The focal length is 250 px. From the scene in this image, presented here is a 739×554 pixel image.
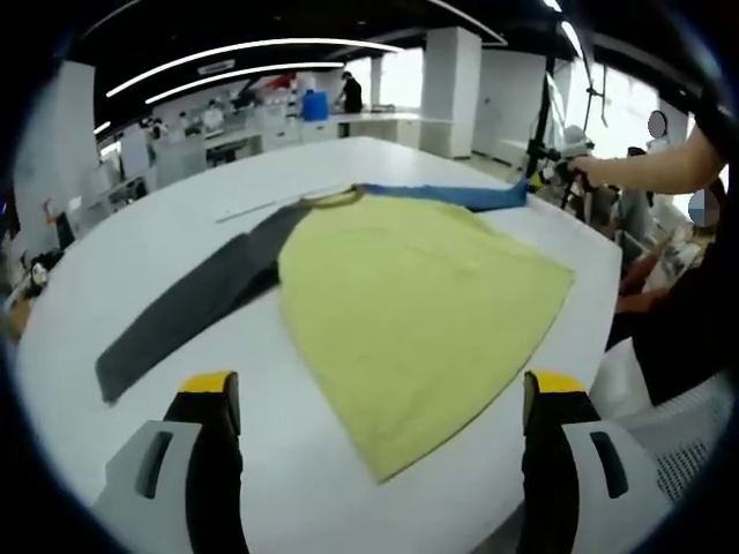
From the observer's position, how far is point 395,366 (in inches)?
7.76

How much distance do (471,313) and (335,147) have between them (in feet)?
2.927

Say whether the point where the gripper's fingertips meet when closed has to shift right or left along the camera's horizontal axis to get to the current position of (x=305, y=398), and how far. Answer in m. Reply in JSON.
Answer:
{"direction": "left", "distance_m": 0.056}

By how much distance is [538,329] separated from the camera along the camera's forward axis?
0.740 feet

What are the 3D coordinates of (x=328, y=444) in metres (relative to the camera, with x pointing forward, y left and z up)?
(0.143, 0.037, -0.124)

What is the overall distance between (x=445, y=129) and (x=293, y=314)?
432.3 cm

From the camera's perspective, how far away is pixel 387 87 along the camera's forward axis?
178.72 inches

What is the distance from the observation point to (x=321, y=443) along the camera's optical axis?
14.3 cm

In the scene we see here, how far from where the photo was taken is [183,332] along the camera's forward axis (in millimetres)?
201

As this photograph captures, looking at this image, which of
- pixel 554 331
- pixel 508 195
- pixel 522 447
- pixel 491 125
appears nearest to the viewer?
pixel 522 447

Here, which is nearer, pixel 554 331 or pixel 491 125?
pixel 554 331

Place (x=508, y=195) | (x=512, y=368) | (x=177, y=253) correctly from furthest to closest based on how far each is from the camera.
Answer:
(x=508, y=195), (x=177, y=253), (x=512, y=368)

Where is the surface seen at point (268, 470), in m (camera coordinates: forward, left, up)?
(0.120, 0.080, -0.142)

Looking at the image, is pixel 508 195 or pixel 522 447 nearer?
pixel 522 447

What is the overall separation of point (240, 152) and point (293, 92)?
8.400 feet

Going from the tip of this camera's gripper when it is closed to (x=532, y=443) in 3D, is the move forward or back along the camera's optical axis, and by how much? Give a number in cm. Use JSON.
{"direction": "back", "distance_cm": 6.5}

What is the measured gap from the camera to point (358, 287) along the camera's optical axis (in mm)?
267

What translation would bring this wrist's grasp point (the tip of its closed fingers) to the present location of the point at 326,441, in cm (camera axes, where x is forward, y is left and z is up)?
(2.1, 3.6, -7.2)

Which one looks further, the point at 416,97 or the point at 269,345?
the point at 416,97

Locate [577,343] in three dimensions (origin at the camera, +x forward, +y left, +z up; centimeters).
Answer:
(20.6, -22.9, -8.1)

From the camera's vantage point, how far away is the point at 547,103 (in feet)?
1.727

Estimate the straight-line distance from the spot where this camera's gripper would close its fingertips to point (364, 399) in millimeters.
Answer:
69

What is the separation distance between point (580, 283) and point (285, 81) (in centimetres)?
657.8

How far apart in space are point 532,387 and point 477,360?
0.416 feet

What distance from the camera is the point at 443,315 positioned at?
0.796 feet

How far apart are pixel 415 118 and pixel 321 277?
126.53 inches

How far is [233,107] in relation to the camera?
3926mm
